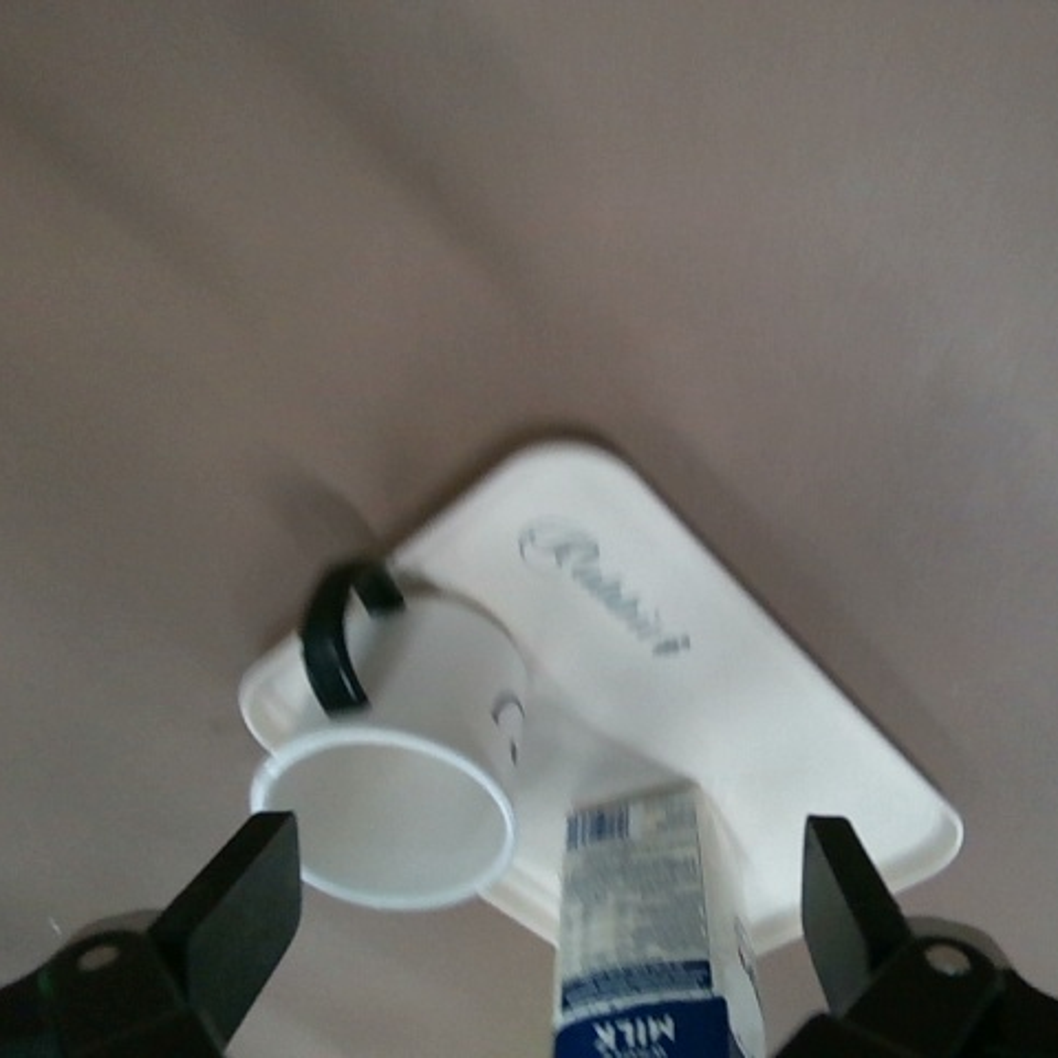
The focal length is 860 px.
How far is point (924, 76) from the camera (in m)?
0.26
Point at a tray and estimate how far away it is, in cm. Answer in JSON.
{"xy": [774, 706], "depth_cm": 38.7}
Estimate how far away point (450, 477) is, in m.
0.33
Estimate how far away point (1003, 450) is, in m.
0.32
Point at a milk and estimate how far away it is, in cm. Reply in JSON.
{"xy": [642, 937], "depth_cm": 33.8}
